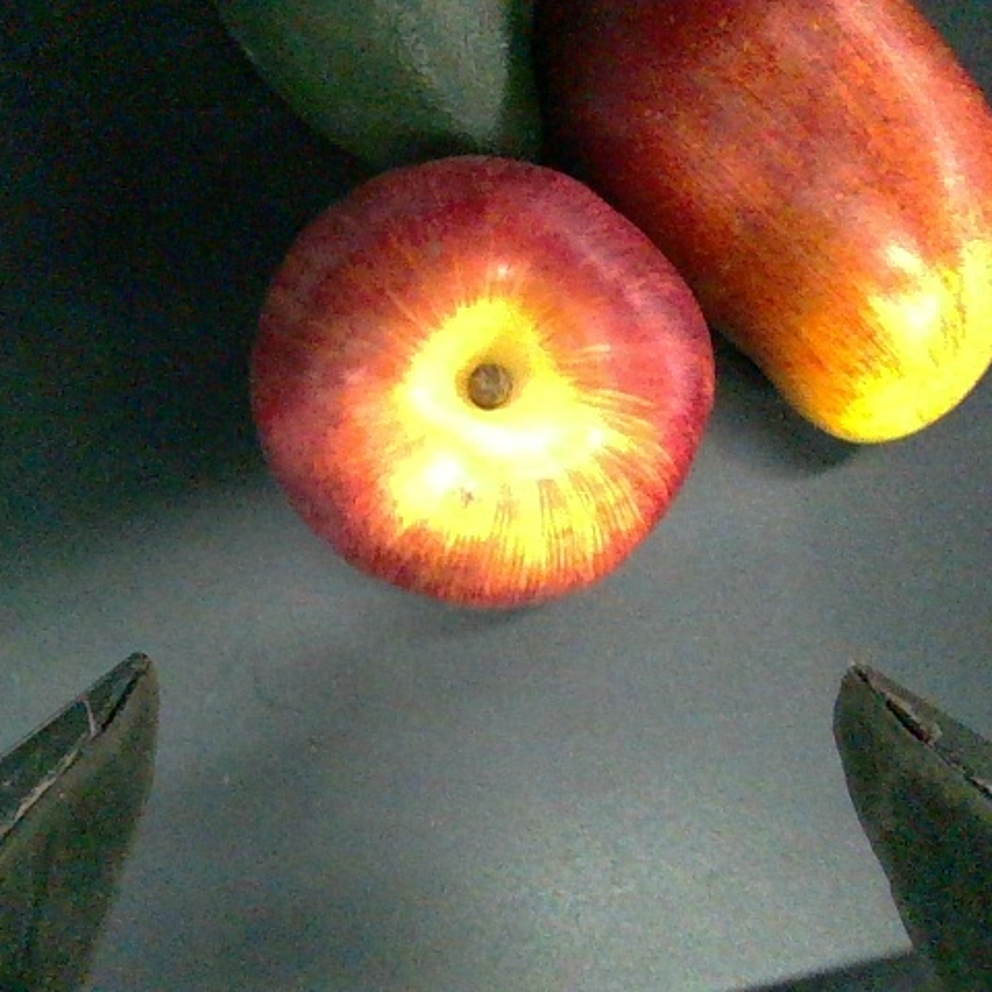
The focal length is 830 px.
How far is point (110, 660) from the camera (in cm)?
19.2
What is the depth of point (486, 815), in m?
0.192
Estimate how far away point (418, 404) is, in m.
0.128
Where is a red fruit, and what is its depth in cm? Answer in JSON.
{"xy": [800, 187], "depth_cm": 14.3}
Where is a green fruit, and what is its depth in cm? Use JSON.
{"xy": [389, 63], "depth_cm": 15.5}
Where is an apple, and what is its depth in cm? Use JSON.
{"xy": [484, 381], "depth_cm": 13.1}
